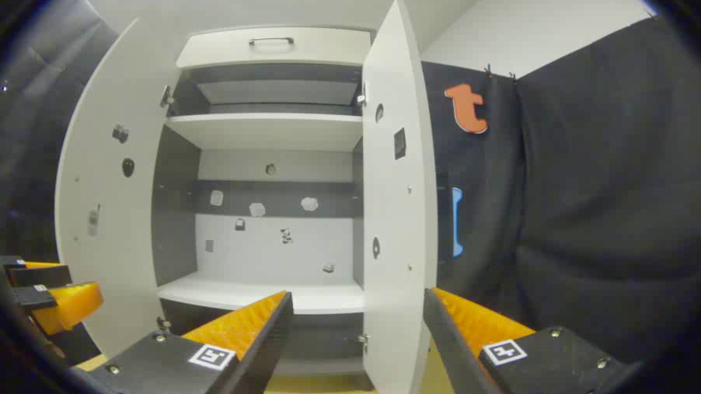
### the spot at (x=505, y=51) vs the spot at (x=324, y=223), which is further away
The spot at (x=505, y=51)

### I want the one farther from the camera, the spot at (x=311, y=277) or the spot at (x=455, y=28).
The spot at (x=455, y=28)

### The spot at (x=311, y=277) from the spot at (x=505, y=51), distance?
Around 1.688m

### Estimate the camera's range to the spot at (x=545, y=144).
Around 0.840m

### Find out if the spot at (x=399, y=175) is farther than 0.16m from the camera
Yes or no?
Yes

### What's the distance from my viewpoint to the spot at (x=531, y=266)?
Around 0.836m

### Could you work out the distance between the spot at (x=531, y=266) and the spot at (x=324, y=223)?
Around 0.910m

